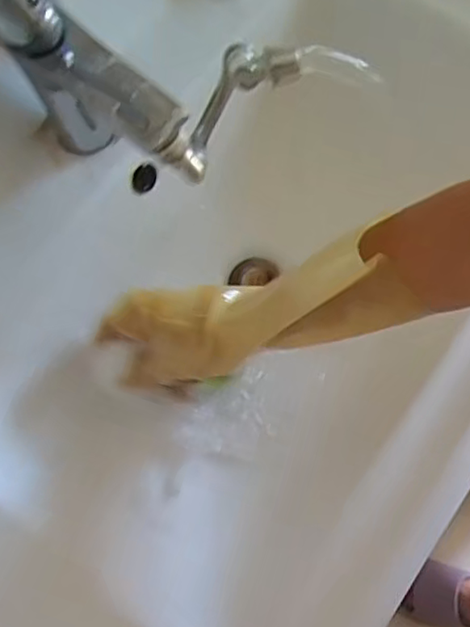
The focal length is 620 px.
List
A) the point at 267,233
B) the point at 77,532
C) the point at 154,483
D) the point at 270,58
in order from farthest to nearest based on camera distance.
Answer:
1. the point at 267,233
2. the point at 154,483
3. the point at 77,532
4. the point at 270,58

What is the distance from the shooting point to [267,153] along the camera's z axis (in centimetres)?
55.4

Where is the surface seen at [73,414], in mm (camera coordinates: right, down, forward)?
(-133, 84, 526)

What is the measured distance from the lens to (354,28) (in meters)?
0.555

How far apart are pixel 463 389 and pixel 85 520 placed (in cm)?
30.2

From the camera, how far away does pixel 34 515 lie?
46.5cm

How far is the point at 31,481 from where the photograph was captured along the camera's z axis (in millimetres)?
483

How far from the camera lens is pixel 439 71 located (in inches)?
21.06

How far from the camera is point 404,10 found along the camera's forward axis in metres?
0.543

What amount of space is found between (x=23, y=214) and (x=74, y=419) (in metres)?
0.173

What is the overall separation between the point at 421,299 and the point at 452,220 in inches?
2.23

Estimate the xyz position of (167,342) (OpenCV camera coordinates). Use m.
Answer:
(-0.050, 0.022, 0.476)

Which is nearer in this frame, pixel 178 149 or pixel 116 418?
pixel 178 149

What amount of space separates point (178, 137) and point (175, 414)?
250 mm

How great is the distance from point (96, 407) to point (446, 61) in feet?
1.414

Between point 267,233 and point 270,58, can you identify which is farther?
point 267,233

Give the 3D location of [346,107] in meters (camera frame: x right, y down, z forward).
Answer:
(0.098, -0.180, 0.532)

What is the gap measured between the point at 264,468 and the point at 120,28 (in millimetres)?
424

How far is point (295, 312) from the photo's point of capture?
1.259ft

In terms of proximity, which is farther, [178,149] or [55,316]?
[55,316]

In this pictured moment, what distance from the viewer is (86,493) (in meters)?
0.494

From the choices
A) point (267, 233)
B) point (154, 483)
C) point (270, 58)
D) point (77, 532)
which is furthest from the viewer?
point (267, 233)

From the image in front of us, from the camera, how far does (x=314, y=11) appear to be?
0.562 meters
